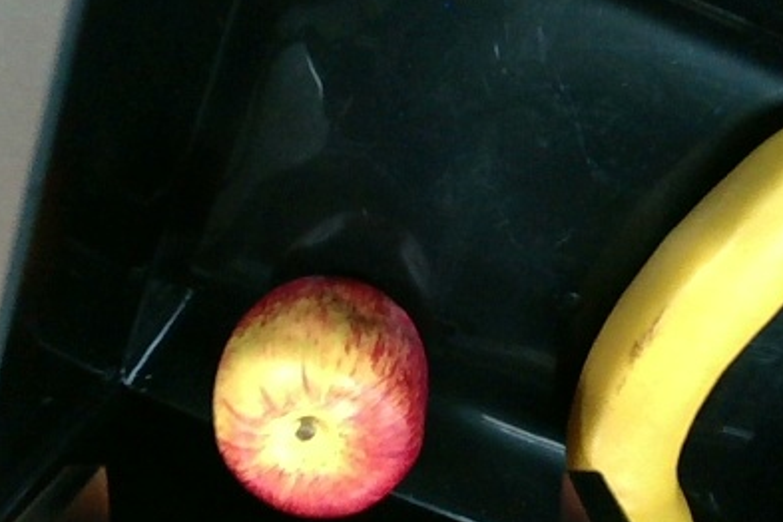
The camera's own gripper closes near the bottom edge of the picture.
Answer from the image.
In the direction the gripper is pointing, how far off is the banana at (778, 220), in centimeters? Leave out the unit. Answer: 6.8
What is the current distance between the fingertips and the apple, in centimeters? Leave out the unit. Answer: 6.8
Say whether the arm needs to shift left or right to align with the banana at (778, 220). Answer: right
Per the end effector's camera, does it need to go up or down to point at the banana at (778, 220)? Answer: up
